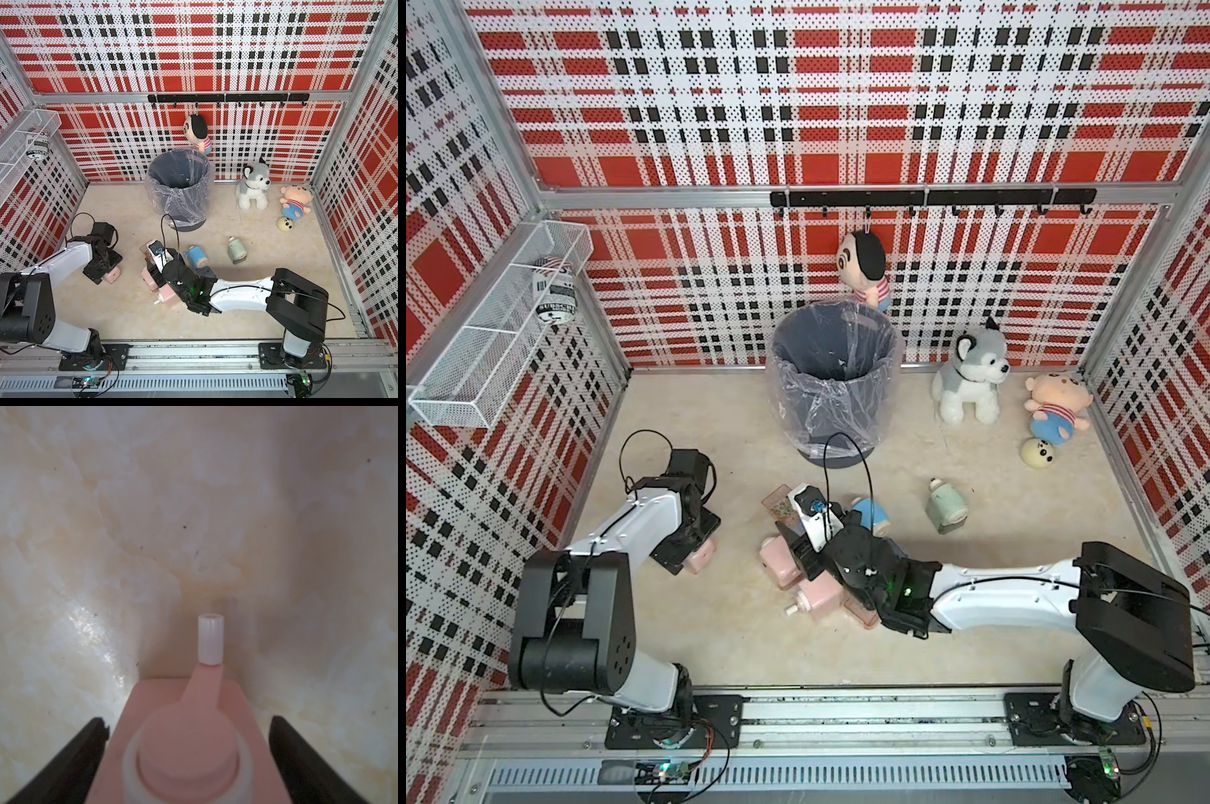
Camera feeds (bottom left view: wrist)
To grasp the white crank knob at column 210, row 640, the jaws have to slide right.
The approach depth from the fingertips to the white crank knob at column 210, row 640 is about 2.0 cm.
